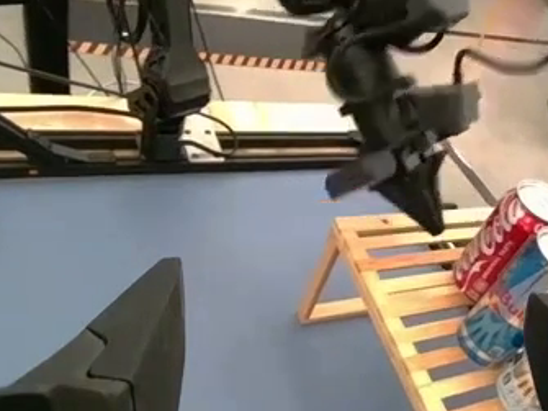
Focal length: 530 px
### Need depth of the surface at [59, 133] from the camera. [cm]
About 78 centimeters.

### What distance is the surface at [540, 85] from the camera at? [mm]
About 3535 millimeters.

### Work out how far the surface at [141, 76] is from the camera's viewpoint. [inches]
About 28 inches.

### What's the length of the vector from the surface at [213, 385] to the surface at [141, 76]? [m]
About 0.40 meters.

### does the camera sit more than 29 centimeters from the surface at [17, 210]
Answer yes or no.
Yes.

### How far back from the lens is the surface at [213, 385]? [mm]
About 571 millimeters.

